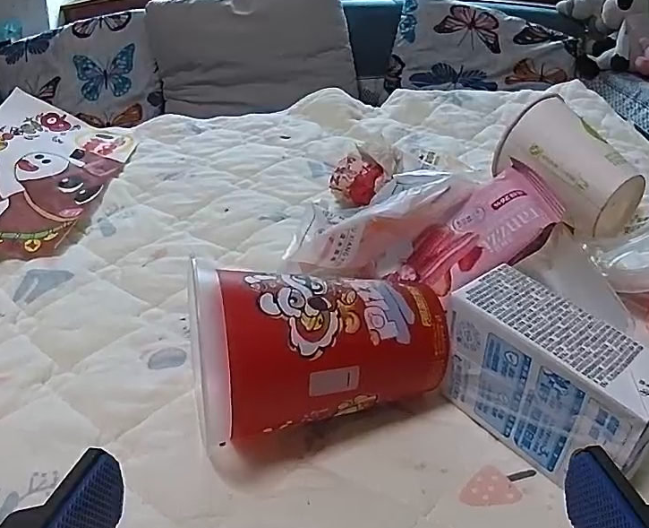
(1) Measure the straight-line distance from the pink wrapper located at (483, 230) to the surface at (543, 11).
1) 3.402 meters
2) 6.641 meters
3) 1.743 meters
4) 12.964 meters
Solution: 3
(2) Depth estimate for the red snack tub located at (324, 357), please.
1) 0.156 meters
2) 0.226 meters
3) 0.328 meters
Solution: 2
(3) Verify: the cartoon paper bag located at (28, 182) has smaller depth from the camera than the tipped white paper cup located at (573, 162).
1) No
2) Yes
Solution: 1
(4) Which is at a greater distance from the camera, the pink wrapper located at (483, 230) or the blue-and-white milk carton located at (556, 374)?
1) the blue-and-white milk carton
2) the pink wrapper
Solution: 2
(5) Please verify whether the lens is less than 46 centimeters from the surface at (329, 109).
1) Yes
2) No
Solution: 2
